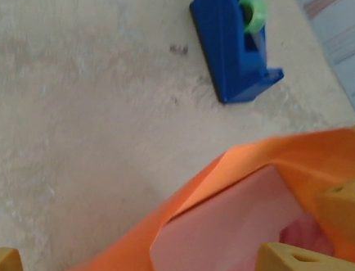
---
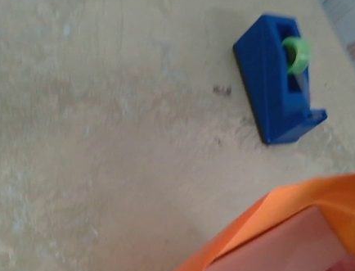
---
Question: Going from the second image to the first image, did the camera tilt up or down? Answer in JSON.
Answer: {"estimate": "down"}

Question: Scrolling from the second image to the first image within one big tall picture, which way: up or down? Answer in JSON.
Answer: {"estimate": "down"}

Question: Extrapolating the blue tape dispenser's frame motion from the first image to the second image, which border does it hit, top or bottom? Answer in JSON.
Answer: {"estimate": "bottom"}

